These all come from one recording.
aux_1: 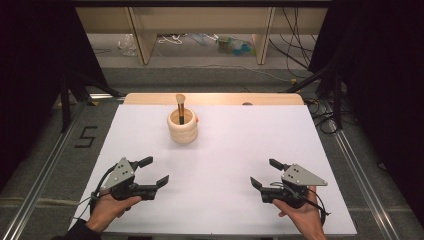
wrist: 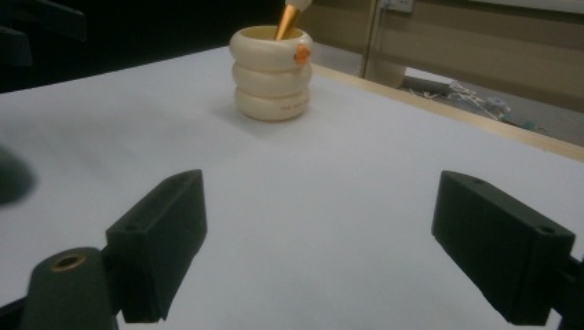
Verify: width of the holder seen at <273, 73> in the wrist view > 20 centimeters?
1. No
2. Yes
1.
